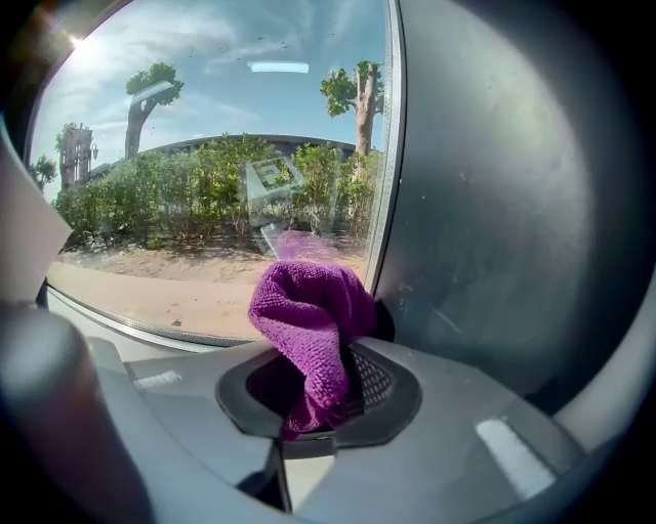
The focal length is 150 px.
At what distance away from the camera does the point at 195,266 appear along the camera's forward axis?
0.659 m

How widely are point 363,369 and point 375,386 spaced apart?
11 mm

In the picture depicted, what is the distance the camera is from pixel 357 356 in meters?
0.076

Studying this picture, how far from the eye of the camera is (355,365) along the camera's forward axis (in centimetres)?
7.7

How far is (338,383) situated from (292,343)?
0.101 ft

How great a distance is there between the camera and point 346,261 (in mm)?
940

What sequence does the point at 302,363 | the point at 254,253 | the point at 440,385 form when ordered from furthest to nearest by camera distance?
the point at 254,253 > the point at 302,363 > the point at 440,385

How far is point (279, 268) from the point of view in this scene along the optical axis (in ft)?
0.287

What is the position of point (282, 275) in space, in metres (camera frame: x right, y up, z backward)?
(-0.025, -0.010, -0.087)

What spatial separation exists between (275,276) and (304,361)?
0.047 meters

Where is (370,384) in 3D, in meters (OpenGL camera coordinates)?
(0.023, -0.066, -0.066)

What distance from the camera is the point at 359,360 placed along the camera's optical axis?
0.244 ft

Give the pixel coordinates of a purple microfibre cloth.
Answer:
(308, 328)

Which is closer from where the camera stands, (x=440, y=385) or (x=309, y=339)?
(x=440, y=385)

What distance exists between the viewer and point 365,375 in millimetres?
70

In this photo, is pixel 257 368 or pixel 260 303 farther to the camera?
pixel 260 303

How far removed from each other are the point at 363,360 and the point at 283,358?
42 mm

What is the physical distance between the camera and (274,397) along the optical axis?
64 millimetres
